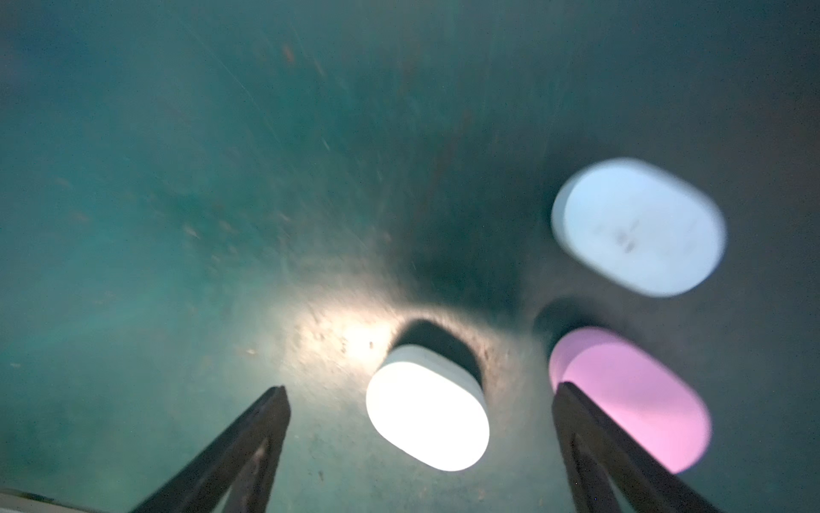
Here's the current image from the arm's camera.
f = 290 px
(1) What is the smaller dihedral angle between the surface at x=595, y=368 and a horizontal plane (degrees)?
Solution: Approx. 5°
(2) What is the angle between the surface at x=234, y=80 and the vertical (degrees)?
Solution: Approx. 90°
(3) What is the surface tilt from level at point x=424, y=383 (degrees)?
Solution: Approx. 7°
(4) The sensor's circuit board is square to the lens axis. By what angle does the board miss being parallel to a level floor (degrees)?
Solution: Approx. 12°
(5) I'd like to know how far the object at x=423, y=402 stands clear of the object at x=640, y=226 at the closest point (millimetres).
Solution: Approx. 70 mm
